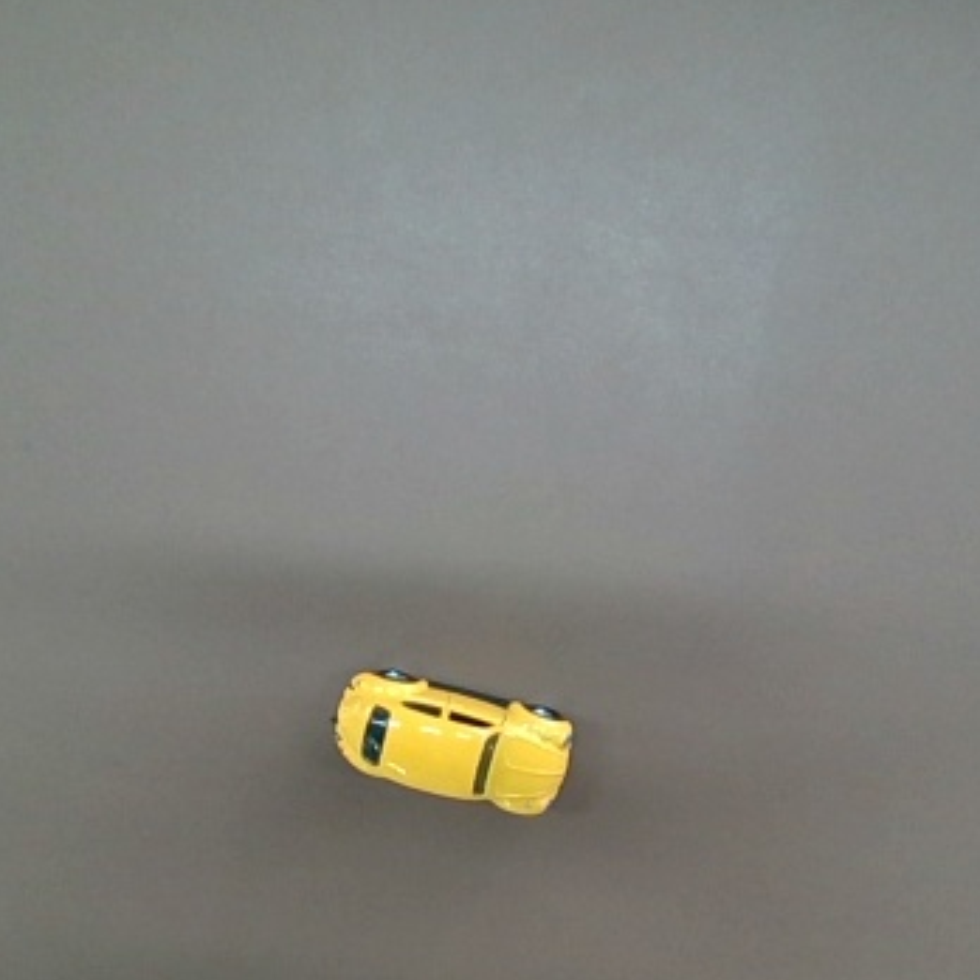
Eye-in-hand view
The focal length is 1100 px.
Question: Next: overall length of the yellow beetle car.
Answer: 0.106 m

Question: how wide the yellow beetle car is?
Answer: 0.046 m

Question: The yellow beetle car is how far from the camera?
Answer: 0.474 m

